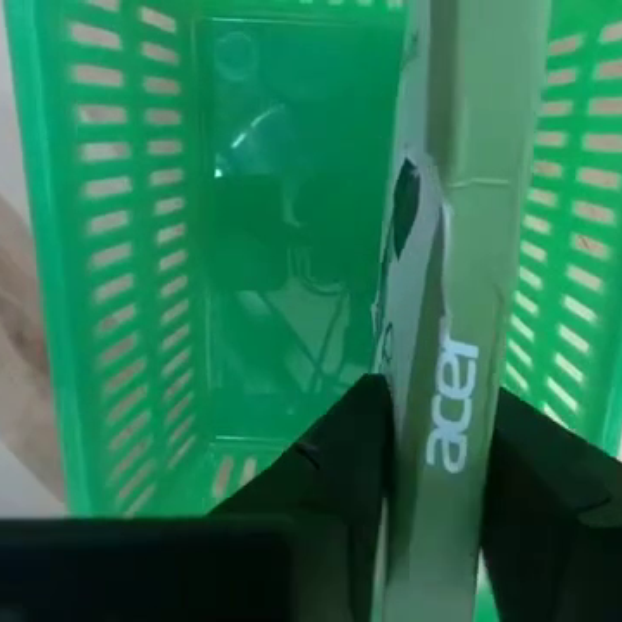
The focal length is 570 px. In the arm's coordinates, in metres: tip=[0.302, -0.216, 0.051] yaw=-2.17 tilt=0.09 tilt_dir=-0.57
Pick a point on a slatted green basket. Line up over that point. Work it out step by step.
Slatted green basket: pixel (206, 104)
Spot straight below the gripper: (431, 405)
Offset right in the picture ≈ -0.054 m
Offset up in the picture ≈ 0.058 m
Picture right, in the arm's axes = (cos(yaw), sin(yaw)) = (cos(-2.17), sin(-2.17)) = (-0.564, -0.826)
Picture up, in the arm's axes = (-sin(yaw), cos(yaw)) = (0.826, -0.564)
Move = offset right × picture right + offset up × picture up = -0.054 × (-0.564, -0.826) + 0.058 × (0.826, -0.564) = (0.078, 0.012) m
Goal = tip + move = (0.302, -0.216) + (0.078, 0.012) = (0.380, -0.204) m
Length of the move = √(0.078² + 0.012²) = 0.079 m
Lined up before moving (within 0.02 m)? 0.079 ≥ 0.02, so no
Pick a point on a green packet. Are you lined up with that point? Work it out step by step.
Green packet: pixel (476, 40)
Spot straight below the gripper: (431, 405)
Offset right in the picture ≈ -0.001 m
Offset up in the picture ≈ 0.058 m
Picture right, in the arm's axes = (cos(yaw), sin(yaw)) = (cos(-2.17), sin(-2.17)) = (-0.564, -0.826)
Picture up, in the arm's axes = (-sin(yaw), cos(yaw)) = (0.826, -0.564)
Move = offset right × picture right + offset up × picture up = -0.001 × (-0.564, -0.826) + 0.058 × (0.826, -0.564) = (0.048, -0.032) m
Goal = tip + move = (0.302, -0.216) + (0.048, -0.032) = (0.350, -0.248) m
Length of the move = √(0.048² + (-0.032)²) = 0.058 m
Lined up (within 0.02 m)? 0.058 ≥ 0.02, so no
